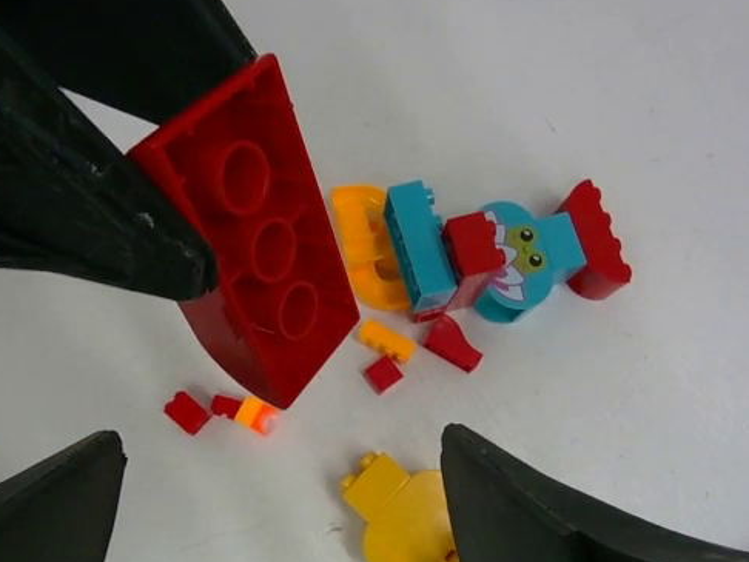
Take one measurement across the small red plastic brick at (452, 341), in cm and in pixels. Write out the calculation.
Physical size ≈ 3.2 cm
Opposite edges: (431, 327), (480, 360)
Size in pixels = sqrt((480 - 431)^2 + (360 - 327)^2) = 59 px
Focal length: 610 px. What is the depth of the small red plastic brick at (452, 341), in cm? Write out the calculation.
Distance from the camera = focal length * physical size / size in pixels = 610 * 3.2 / 59 = 33.1 cm
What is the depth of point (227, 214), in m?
0.108
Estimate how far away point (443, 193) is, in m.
0.372
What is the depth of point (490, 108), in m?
0.382
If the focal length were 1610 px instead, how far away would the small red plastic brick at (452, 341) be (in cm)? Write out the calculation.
Distance from the camera = focal length * physical size / size in pixels = 1610 * 3.2 / 59 = 87.3 cm
